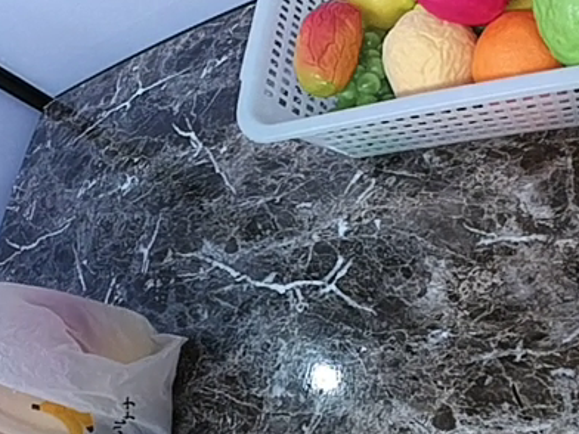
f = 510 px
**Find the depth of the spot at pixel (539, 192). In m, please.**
Looks like 0.320 m.

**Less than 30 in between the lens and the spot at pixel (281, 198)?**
Yes.

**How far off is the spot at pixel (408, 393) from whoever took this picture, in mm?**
Roughly 316 mm from the viewpoint.

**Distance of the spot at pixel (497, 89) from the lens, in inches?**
Depth: 9.8 in.

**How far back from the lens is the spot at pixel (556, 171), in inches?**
Roughly 12.5 in from the viewpoint.

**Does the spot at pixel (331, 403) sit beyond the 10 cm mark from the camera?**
Yes.

